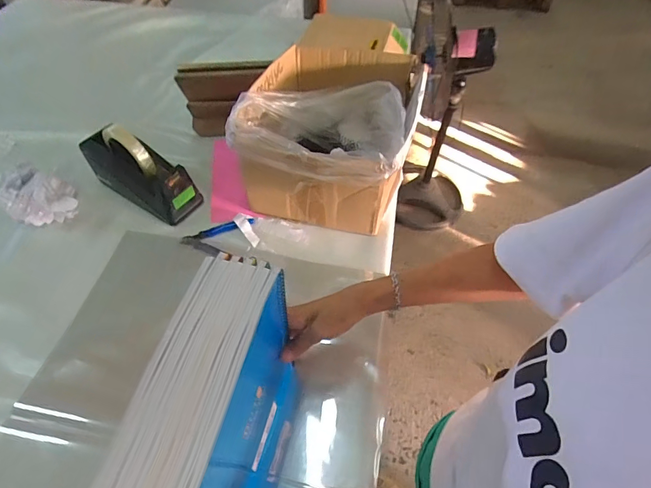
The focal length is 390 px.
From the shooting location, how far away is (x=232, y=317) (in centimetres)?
32.7

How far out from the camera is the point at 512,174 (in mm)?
1793

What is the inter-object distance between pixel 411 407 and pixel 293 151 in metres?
1.016

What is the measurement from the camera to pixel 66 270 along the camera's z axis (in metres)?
0.606

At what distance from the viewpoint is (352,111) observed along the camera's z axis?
69.8cm

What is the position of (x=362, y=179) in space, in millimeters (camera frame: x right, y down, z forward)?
(51, -89, 542)

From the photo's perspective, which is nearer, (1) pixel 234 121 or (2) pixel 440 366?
(1) pixel 234 121

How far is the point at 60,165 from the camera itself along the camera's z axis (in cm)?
73.0

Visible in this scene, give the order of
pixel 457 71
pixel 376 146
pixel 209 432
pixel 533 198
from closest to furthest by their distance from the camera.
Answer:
pixel 209 432 → pixel 376 146 → pixel 457 71 → pixel 533 198

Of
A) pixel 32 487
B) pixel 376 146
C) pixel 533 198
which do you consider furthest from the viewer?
pixel 533 198

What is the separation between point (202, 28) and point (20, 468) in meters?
1.044

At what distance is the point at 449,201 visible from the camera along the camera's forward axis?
1690 mm

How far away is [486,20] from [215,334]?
2633 mm

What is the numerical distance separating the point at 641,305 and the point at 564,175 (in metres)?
1.811

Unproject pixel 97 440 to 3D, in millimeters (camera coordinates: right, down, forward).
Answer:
(-282, 243, 484)

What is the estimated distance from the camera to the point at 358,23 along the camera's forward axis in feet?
3.053

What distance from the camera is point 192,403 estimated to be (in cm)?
29.0

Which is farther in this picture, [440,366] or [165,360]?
[440,366]

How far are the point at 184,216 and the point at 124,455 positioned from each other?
46.1 cm

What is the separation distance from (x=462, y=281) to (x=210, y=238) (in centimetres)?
40.3

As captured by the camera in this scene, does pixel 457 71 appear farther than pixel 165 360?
Yes

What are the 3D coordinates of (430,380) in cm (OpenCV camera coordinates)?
(35.0, 45.6, 130.0)

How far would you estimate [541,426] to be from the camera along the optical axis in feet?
0.820
